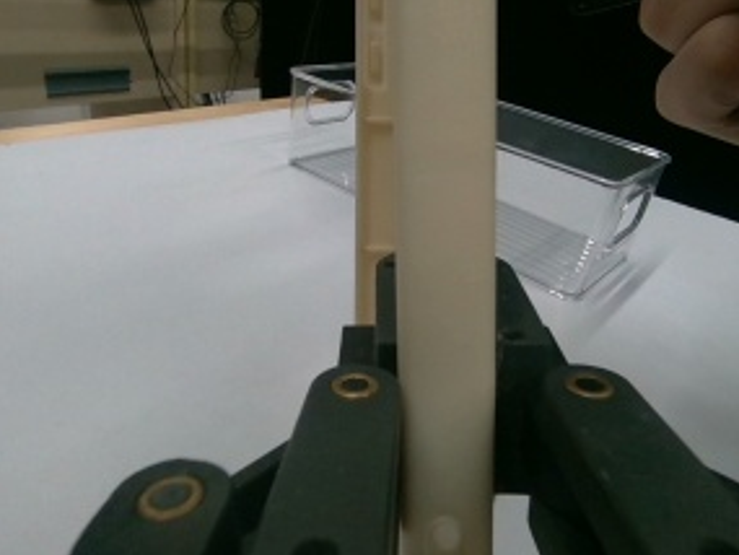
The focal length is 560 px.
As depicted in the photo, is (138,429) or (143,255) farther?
(143,255)

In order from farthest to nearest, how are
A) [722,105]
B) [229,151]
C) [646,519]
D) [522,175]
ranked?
[229,151]
[522,175]
[722,105]
[646,519]

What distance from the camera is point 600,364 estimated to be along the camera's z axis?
273mm

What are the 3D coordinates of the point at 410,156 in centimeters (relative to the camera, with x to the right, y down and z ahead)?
(0.5, -1.5, 6.8)

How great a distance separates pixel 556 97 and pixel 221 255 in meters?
0.891

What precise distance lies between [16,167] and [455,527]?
404mm

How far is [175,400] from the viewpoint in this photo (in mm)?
216

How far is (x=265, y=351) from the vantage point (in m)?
0.248

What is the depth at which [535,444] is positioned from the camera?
77mm

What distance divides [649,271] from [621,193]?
98 millimetres

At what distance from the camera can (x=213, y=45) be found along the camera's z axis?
1631 mm

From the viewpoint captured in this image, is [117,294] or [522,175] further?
[522,175]

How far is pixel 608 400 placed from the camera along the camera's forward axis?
6.9cm

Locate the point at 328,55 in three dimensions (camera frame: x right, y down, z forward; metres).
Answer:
(-0.105, -0.567, 1.427)

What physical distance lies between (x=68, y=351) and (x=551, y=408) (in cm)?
21.9

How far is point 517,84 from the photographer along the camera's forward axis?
1073 millimetres

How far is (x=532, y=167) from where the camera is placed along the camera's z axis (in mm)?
324

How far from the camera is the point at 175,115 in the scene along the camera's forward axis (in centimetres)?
53.1

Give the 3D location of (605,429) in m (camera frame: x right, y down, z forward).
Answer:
(0.027, 0.017, 0.064)

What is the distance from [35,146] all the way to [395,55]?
16.99 inches

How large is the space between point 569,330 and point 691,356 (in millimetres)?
63

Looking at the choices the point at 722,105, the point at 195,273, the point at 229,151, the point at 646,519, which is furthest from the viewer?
the point at 229,151

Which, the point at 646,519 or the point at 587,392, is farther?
the point at 587,392
